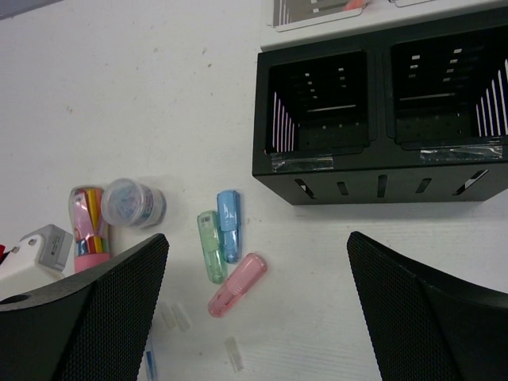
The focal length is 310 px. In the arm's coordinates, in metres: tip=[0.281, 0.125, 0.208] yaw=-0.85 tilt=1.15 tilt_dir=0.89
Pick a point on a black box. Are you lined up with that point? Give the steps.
Black box: pixel (382, 187)
Going straight down, the gripper lands at: (326, 254)
Gap right in the image ≈ 0.061 m
Gap up in the image ≈ 0.049 m
Image right, in the arm's axes = (cos(yaw), sin(yaw)) = (cos(-0.85), sin(-0.85)) = (0.660, -0.751)
Image up, in the arm's axes = (-sin(yaw), cos(yaw)) = (0.751, 0.660)
Move = gap right × image right + gap up × image up = 0.061 × (0.660, -0.751) + 0.049 × (0.751, 0.660) = (0.077, -0.013) m
Target = tip + move = (0.281, 0.125) + (0.077, -0.013) = (0.358, 0.112) m
Length of the move = √(0.077² + (-0.013)²) = 0.078 m
Lined up (within 0.02 m)? 0.078 ≥ 0.02, so no
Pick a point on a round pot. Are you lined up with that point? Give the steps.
Round pot: pixel (133, 202)
Going straight down, the gripper lands at: (326, 254)
Gap right in the image ≈ -0.216 m
Gap up in the image ≈ 0.062 m
Image right, in the arm's axes = (cos(yaw), sin(yaw)) = (cos(-0.85), sin(-0.85)) = (0.660, -0.751)
Image up, in the arm's axes = (-sin(yaw), cos(yaw)) = (0.751, 0.660)
Move = gap right × image right + gap up × image up = -0.216 × (0.660, -0.751) + 0.062 × (0.751, 0.660) = (-0.096, 0.203) m
Target = tip + move = (0.281, 0.125) + (-0.096, 0.203) = (0.185, 0.328) m
Length of the move = √((-0.096)² + 0.203²) = 0.225 m
Lined up (within 0.02 m)? 0.225 ≥ 0.02, so no
